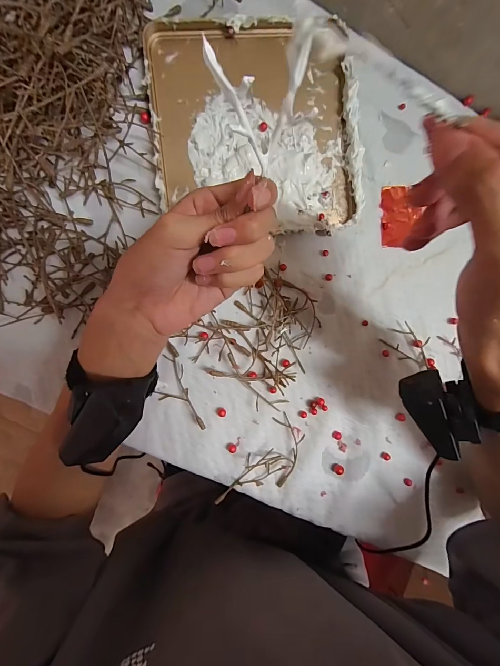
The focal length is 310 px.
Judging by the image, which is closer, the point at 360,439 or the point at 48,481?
the point at 48,481

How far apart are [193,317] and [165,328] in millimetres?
21

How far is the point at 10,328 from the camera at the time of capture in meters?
0.275

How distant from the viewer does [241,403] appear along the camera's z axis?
1.023ft

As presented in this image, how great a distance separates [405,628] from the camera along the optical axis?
23.5 cm

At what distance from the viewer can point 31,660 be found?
18.7 centimetres

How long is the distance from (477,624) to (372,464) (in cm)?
13.3

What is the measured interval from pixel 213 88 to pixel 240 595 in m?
0.445

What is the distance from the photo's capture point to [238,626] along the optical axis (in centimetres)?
21.8

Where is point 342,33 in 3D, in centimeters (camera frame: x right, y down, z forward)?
(8.6, -27.9, 28.6)

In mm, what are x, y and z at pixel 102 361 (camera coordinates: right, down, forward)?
(-108, 21, 225)

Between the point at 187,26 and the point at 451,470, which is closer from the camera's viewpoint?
the point at 187,26

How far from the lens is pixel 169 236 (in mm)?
181

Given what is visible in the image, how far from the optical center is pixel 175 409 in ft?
0.982

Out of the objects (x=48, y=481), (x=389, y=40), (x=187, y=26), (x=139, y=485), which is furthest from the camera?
(x=139, y=485)

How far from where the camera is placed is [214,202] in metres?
0.202

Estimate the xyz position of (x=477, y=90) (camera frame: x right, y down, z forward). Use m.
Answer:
(0.237, -0.252, 0.320)

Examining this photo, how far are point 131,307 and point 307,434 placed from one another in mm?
215

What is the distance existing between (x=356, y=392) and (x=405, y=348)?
0.233 feet

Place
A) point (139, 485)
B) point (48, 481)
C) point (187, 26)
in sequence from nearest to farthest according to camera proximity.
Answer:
point (48, 481)
point (187, 26)
point (139, 485)

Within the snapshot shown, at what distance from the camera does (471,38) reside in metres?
0.281

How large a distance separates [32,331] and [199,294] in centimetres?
17.5

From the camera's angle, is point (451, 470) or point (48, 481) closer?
point (48, 481)
